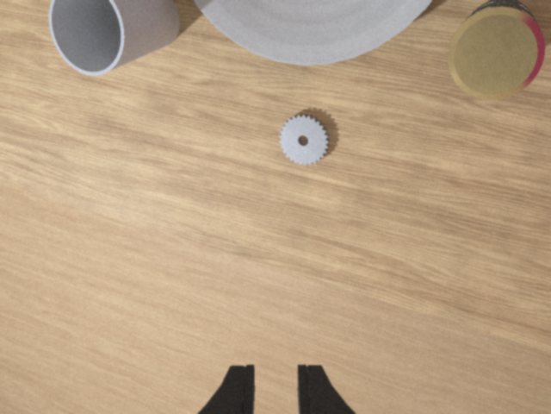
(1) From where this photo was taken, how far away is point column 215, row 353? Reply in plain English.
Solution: About 200.7 centimeters.
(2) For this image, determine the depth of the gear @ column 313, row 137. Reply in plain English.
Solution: 50.9 centimeters, roughly.
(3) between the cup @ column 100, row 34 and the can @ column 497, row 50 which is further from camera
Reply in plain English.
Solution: The farther one is the cup.
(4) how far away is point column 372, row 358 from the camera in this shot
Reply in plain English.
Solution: It's about 174.7 centimeters away.
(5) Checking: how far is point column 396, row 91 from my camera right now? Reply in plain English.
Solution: Roughly 47.2 centimeters from the viewpoint.
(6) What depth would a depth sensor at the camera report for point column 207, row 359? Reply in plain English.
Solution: About 203.4 centimeters.
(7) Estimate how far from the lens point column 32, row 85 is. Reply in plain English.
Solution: It's roughly 62.6 centimeters from the lens.
